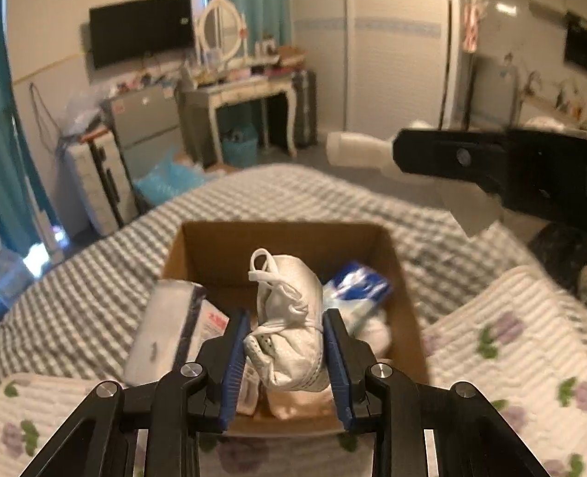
Q: From where the camera stands, is the spot at pixel (242, 350) or the cardboard box seen at (281, 237) closer?
A: The spot at pixel (242, 350).
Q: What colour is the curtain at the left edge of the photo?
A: The curtain is teal.
Q: closer one? the spot at pixel (456, 333) / the spot at pixel (159, 298)
A: The spot at pixel (159, 298).
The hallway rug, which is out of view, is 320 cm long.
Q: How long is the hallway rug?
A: The hallway rug is 320 cm long.
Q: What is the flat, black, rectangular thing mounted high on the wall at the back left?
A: It looks like a flat-screen television.
Q: How far from the camera would you say the spot at pixel (53, 225) is?
A: 1.399 m.
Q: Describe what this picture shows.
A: A black two-fingered gripper holds a small, knotted off-white bundle over an open box of items on a bed, with a dressing table and other furniture blurred in the background.
